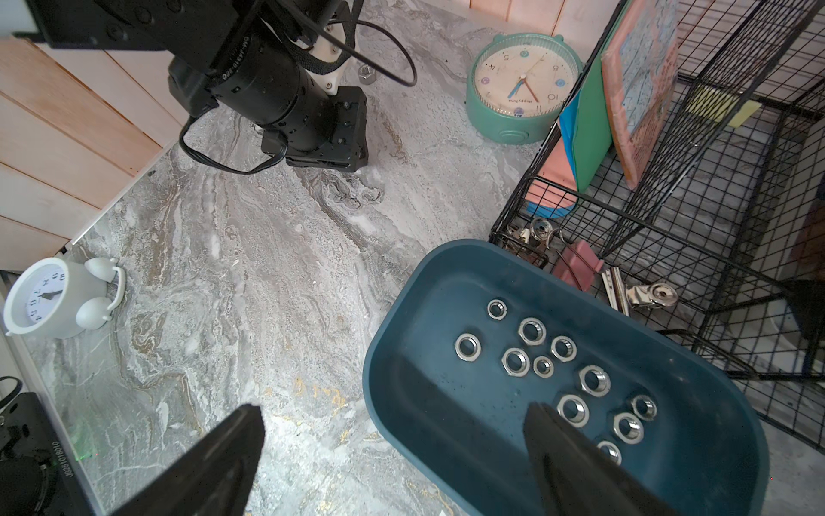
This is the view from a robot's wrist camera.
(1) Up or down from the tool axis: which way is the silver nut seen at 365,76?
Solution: up
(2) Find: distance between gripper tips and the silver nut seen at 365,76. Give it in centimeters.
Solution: 43.8 centimeters
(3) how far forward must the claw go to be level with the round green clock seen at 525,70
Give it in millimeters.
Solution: 332 millimeters
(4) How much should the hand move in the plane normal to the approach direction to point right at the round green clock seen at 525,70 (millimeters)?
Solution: right by 148 millimeters, up by 117 millimeters
